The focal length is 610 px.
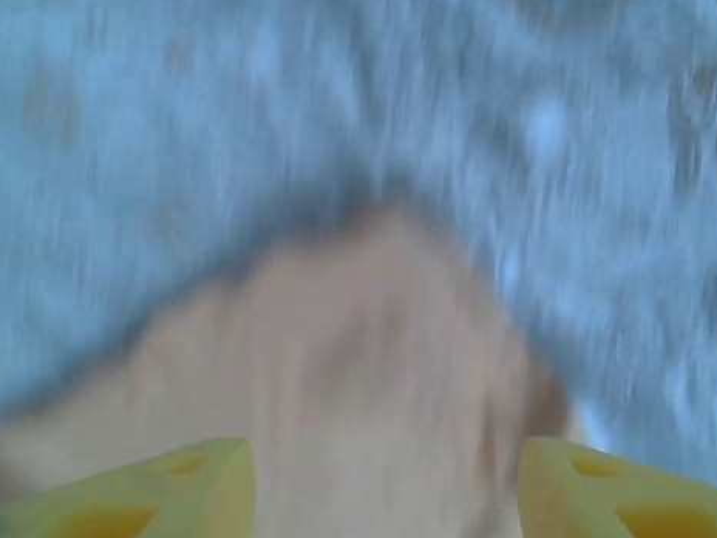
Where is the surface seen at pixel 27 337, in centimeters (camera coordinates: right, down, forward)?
(-9.0, 1.9, 16.7)

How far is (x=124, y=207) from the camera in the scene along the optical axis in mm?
164

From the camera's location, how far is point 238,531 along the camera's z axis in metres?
0.088

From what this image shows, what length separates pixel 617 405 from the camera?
0.715 ft

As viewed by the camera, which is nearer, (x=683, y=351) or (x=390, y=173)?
(x=390, y=173)

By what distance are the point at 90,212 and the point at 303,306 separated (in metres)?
0.064

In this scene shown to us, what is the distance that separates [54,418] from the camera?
6.82 inches

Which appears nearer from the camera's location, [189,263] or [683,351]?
[189,263]

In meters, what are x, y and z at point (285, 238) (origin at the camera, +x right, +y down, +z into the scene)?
(-0.021, -0.009, 0.176)

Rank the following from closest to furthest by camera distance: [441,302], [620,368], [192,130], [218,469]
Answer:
[218,469], [192,130], [441,302], [620,368]

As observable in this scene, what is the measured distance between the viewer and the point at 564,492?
0.236 feet

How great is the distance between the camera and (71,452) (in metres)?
0.177

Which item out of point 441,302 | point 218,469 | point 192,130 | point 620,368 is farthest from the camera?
point 620,368

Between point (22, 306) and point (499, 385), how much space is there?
146 mm

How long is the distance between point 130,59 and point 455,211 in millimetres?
101

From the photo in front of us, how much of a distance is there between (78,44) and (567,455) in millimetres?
147

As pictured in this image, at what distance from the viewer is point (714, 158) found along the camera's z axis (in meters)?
0.203

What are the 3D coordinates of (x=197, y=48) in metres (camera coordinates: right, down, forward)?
(-0.043, -0.058, 0.159)

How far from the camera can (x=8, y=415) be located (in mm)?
170

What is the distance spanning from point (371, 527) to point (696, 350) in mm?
134

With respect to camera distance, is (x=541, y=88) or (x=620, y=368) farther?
(x=620, y=368)

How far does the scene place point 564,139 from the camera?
18.9cm
